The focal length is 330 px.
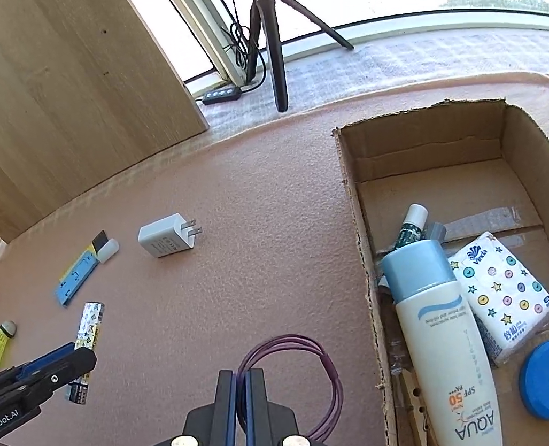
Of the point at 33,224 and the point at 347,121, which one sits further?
the point at 33,224

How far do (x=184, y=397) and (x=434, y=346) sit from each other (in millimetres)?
192

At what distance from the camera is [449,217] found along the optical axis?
241 millimetres

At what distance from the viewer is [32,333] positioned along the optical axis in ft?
1.160

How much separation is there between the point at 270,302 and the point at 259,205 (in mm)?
108

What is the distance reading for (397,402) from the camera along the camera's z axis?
174mm

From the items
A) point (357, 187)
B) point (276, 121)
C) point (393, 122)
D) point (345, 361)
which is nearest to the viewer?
point (345, 361)

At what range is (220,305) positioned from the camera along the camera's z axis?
27.1 centimetres

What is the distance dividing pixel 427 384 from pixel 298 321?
113 mm

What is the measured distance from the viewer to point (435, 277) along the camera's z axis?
17.2 cm

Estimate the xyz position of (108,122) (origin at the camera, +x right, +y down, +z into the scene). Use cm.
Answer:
(-24.0, -16.4, 43.9)

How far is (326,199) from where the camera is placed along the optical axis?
0.302m

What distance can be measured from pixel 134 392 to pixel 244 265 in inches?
6.05

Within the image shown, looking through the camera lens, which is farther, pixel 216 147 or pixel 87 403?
pixel 216 147

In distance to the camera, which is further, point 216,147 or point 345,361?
point 216,147

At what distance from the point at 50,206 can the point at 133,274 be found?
348mm

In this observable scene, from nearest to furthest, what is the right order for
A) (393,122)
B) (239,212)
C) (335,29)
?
(393,122) → (239,212) → (335,29)

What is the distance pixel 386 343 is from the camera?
20.1 cm

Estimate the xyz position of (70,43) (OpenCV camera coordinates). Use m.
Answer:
(-0.268, -0.273, 0.350)

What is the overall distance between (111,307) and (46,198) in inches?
13.84

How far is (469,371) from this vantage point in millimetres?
143

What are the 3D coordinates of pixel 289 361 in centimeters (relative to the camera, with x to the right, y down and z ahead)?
(1.2, 9.8, 22.1)

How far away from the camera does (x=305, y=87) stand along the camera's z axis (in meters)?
0.446
